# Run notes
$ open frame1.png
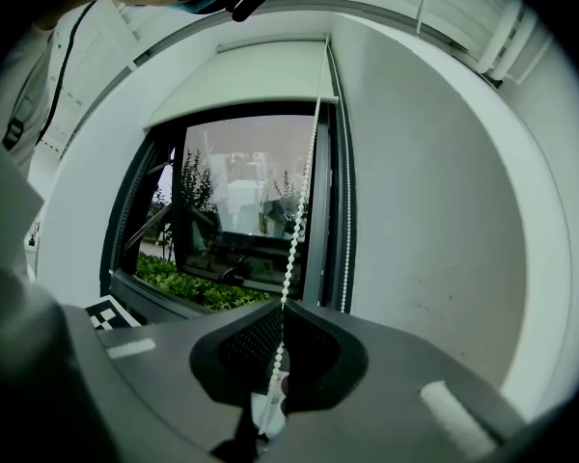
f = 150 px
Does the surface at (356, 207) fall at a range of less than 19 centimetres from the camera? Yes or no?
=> No
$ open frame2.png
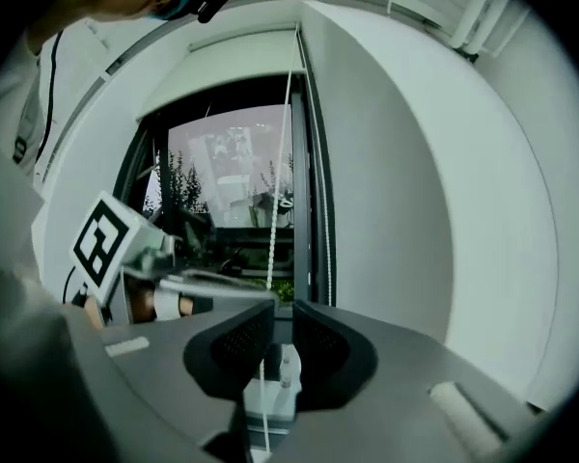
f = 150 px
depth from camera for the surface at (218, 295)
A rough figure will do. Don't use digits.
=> Ten centimetres
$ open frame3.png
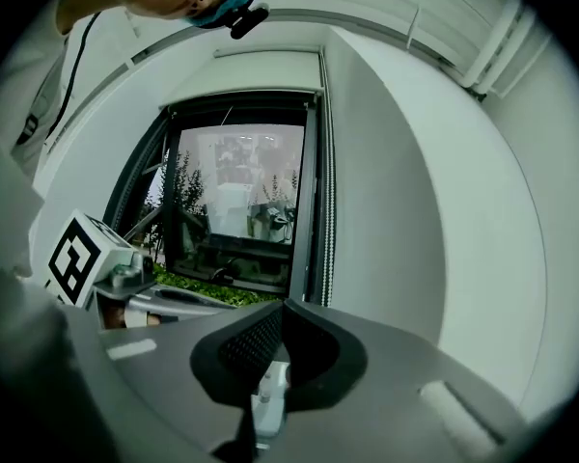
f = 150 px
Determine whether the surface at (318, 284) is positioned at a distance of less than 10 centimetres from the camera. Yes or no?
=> No
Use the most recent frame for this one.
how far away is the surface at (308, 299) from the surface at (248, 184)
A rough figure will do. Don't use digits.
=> Forty-eight centimetres
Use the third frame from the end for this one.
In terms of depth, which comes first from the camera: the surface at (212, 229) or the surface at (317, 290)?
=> The surface at (317, 290)
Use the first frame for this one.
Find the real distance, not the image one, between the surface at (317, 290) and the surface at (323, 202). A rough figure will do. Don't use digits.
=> Eighteen centimetres
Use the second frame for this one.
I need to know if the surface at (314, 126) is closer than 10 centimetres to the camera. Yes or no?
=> No
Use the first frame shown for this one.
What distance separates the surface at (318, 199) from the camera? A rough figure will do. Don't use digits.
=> Thirty centimetres
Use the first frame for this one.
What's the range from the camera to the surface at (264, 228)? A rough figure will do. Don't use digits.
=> Fifty-eight centimetres
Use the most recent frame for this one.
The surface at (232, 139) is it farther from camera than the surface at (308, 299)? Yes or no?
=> Yes
